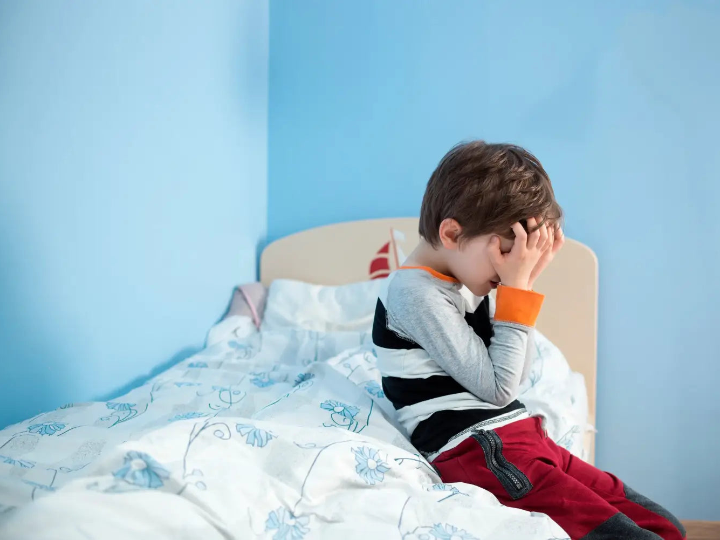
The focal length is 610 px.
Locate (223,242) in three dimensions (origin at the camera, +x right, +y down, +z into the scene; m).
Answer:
(-0.41, -0.08, 1.84)

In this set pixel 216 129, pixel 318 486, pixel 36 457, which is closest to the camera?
pixel 318 486

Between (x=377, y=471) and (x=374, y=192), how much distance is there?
138cm

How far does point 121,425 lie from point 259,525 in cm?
47

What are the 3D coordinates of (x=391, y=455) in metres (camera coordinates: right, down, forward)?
(0.04, 0.25, 0.83)

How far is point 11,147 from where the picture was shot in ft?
3.28

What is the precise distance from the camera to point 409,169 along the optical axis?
203 cm

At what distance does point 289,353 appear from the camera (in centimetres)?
162

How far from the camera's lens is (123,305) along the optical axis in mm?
1335

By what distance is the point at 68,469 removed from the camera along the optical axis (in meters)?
0.82

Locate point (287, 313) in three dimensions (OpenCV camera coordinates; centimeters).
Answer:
(-22, 13, 187)

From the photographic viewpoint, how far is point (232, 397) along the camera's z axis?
1.19 meters

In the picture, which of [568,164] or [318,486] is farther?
[568,164]

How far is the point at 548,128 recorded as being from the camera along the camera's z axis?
1906 mm

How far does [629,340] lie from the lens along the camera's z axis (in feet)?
6.09

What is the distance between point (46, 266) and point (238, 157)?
91 centimetres

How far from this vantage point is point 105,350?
4.21 feet

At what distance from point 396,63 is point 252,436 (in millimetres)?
1567

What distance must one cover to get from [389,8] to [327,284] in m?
0.93

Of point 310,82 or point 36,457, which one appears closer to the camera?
point 36,457

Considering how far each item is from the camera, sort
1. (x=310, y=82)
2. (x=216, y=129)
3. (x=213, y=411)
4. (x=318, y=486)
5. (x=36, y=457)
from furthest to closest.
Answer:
(x=310, y=82) → (x=216, y=129) → (x=213, y=411) → (x=36, y=457) → (x=318, y=486)

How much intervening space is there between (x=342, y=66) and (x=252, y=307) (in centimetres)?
87

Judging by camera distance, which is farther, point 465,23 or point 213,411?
point 465,23
